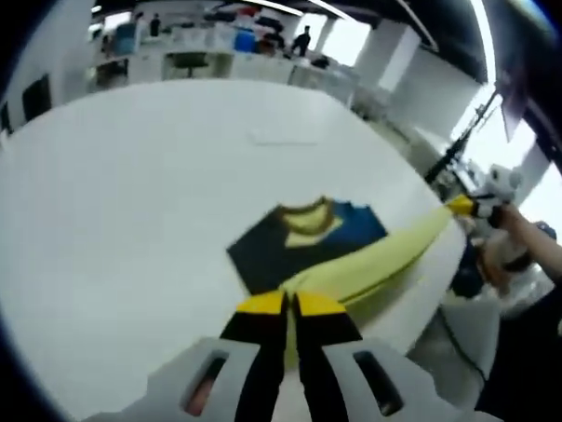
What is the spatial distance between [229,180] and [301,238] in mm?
181

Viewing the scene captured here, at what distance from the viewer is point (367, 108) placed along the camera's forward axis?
2.916m

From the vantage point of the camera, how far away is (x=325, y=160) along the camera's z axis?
54.0 cm

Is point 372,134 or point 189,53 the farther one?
point 189,53

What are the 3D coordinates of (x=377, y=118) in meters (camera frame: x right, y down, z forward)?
(1.691, -1.634, 2.935)

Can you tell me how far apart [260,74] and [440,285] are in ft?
8.165

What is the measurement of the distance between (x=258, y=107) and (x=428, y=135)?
260.2cm

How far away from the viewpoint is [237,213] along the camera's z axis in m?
0.338

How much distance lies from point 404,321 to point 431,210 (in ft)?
1.623

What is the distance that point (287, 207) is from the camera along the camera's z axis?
36.4cm

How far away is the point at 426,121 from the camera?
3.302 m

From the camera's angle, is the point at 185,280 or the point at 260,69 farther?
the point at 260,69

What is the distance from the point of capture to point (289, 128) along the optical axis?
606 mm

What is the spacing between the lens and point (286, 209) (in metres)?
0.360

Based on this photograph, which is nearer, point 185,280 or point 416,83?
point 185,280

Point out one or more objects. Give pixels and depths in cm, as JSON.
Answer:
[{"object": "white bench", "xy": [123, 205], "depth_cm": 26.8}, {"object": "garment", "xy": [309, 242], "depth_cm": 33.4}]

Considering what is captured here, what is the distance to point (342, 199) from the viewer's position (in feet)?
1.481

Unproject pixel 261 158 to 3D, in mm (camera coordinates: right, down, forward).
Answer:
(-45, -123, 456)
